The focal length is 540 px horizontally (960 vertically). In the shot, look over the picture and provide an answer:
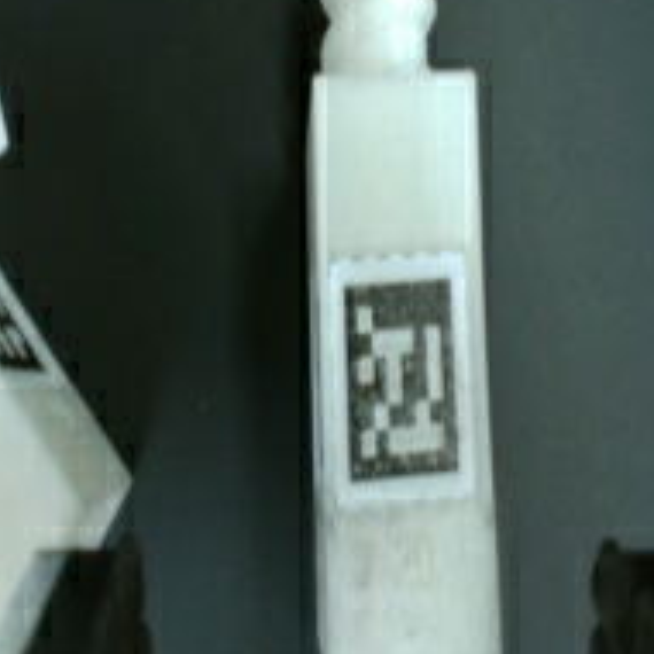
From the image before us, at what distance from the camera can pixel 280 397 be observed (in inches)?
4.89

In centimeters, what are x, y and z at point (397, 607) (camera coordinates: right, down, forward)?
(1.2, 2.7, 9.4)

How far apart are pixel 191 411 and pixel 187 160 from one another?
0.032m

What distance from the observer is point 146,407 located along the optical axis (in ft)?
0.398

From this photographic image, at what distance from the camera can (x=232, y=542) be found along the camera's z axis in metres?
0.122

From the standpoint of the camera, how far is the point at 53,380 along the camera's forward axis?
4.39 inches

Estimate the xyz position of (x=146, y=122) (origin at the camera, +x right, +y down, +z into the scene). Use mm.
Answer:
(-41, -26, 123)

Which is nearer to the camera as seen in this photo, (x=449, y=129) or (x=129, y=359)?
(x=449, y=129)

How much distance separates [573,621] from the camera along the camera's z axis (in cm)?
12.9

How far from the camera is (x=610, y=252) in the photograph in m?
0.133

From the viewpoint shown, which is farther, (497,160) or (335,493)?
(497,160)

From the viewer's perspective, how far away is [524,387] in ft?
0.426

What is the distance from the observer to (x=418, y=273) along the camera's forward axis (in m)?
0.097

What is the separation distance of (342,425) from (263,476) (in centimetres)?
3.4

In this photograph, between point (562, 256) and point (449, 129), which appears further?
point (562, 256)

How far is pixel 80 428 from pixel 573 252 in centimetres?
11.3

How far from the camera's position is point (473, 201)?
0.098m

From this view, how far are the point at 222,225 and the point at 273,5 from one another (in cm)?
3.2

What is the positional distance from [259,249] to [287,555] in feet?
0.130

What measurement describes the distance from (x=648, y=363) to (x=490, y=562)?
2.57 inches

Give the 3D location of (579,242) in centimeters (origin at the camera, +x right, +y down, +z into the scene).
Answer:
(6.2, -1.2, 13.2)
